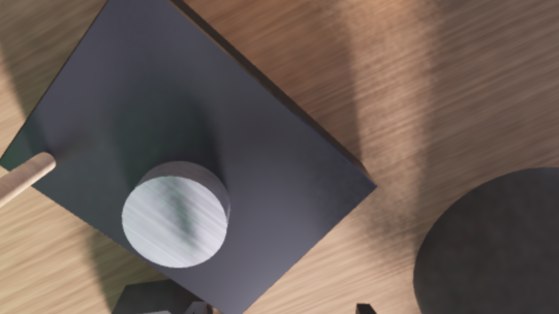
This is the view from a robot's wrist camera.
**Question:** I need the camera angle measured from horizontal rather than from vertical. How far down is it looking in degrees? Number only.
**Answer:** 71

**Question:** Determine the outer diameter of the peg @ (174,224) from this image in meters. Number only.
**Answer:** 0.025

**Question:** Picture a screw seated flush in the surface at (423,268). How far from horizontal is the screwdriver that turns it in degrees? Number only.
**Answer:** 4

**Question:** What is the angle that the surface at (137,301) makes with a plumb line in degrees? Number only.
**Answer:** 0

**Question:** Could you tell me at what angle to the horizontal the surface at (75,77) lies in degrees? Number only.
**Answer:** 0

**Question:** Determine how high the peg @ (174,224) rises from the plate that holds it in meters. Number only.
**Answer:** 0.010

